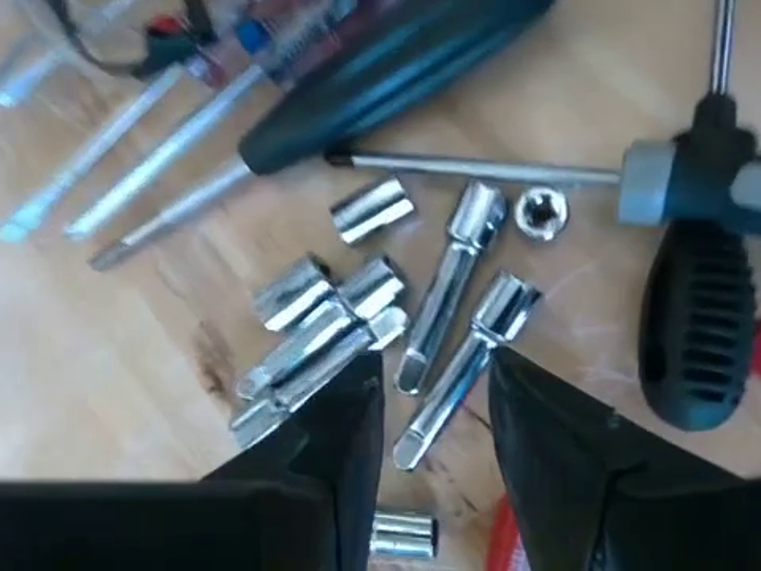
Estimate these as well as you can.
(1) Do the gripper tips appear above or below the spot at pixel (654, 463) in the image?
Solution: In the image, the gripper tips are above the spot at pixel (654, 463).
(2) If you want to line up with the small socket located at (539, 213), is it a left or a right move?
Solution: Right.
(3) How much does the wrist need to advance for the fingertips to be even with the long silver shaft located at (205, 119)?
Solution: Approximately 116mm.
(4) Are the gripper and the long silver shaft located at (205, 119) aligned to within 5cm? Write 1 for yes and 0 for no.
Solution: 0
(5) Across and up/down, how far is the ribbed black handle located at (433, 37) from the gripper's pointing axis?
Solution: Move the gripper 3mm right and 72mm up.
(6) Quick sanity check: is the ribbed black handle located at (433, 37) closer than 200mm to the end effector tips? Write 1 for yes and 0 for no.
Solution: 1
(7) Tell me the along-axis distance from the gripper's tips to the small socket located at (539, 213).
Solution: 66mm more.
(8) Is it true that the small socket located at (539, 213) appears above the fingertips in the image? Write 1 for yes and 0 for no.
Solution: 1.
